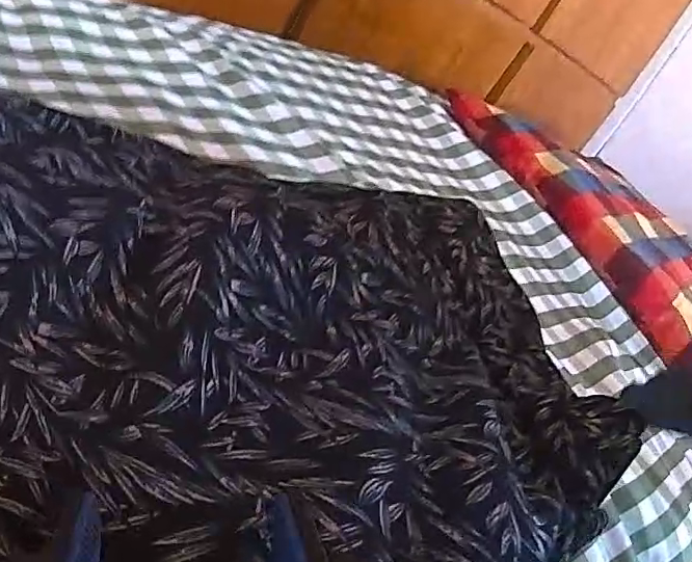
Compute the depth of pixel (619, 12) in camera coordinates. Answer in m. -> 0.955 meters
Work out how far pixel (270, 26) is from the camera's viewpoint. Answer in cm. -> 65.8 centimeters
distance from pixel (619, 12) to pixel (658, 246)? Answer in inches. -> 19.8 inches
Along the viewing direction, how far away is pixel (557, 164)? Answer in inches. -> 26.8 inches
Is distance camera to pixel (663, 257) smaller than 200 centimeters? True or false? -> true
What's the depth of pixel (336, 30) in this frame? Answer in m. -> 0.709 meters
